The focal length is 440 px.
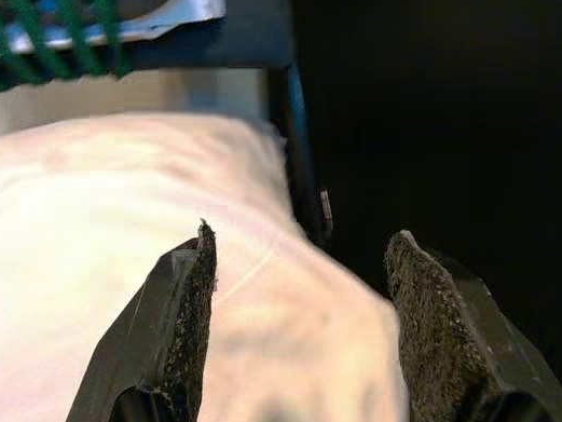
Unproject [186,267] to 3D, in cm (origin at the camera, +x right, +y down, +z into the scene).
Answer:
(-1.9, 1.1, 8.6)

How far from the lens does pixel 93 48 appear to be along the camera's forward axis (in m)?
0.39

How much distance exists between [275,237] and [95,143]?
172 mm

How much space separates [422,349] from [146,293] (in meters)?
0.06

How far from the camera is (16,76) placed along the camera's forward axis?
1.290 feet

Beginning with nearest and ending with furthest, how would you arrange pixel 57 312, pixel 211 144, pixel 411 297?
pixel 411 297 < pixel 57 312 < pixel 211 144

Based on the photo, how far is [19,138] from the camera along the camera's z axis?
1.176 ft

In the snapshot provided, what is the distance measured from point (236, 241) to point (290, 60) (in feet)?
0.80

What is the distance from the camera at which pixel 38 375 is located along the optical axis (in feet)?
0.54

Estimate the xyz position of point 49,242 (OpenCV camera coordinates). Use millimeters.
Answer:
(-119, 16, 218)

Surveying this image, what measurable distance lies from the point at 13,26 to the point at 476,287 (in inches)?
16.57

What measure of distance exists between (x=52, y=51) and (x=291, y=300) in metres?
0.32

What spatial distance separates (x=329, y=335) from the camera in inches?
8.49

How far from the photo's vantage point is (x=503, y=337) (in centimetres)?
7.3

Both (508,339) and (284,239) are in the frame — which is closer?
(508,339)

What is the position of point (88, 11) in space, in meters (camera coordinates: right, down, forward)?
(-0.165, -0.172, 0.363)

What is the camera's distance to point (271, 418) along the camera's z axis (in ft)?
0.57

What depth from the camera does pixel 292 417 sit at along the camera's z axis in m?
0.18

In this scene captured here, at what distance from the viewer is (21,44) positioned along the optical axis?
0.37 m

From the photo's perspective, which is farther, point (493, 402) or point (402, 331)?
point (402, 331)

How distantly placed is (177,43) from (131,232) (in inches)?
9.47

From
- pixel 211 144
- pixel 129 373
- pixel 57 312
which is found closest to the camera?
pixel 129 373

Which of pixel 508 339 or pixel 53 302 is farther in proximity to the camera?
pixel 53 302
